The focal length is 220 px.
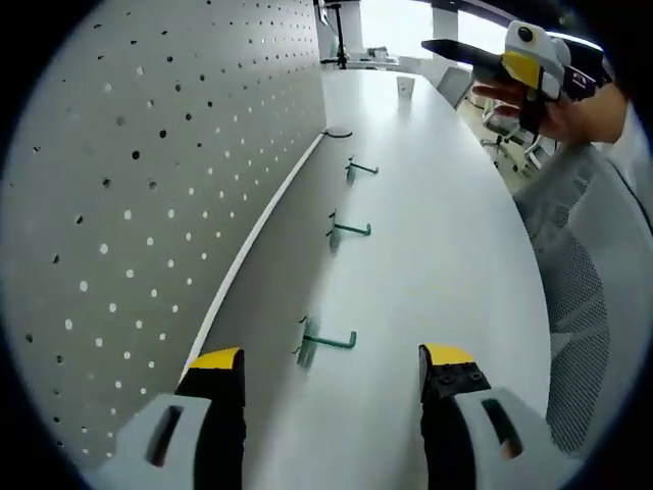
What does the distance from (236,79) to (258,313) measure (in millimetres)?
218

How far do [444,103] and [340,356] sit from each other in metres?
0.876

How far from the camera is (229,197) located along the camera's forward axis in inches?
7.15

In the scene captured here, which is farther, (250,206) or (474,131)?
(474,131)

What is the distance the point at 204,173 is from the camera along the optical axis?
14.4 centimetres

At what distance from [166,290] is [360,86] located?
1012mm

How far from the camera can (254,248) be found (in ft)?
0.740

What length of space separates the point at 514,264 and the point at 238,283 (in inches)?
12.10

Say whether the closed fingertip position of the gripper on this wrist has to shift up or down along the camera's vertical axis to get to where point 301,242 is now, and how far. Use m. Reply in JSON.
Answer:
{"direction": "up", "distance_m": 0.058}

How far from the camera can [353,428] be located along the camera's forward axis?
11.7 cm

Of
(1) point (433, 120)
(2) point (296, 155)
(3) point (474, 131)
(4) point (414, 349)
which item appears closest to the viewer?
(4) point (414, 349)

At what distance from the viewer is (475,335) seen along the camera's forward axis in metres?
0.147

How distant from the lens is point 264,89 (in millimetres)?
182

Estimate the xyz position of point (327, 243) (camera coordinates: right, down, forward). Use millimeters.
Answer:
(-3, -6, 223)

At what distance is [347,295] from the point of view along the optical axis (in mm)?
186

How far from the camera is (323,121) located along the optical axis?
38.8cm

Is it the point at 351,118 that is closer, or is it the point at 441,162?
the point at 441,162

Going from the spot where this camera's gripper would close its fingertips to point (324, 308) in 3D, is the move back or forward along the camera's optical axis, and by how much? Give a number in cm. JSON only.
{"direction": "forward", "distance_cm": 5.5}

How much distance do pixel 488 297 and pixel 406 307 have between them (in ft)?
0.294

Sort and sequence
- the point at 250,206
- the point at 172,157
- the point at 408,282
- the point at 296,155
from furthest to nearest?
the point at 296,155
the point at 250,206
the point at 408,282
the point at 172,157

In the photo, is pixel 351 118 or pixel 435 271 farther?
pixel 351 118

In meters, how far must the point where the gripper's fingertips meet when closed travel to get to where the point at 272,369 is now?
0.067

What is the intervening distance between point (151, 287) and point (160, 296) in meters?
0.012

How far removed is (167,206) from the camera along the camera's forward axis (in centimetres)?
11.6

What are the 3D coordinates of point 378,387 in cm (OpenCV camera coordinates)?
(3.6, 10.4, 13.6)

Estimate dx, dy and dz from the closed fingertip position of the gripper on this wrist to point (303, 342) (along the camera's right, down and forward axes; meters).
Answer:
(-0.018, 0.024, 0.036)

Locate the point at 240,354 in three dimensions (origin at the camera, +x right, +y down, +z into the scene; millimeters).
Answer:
(-49, 57, 100)
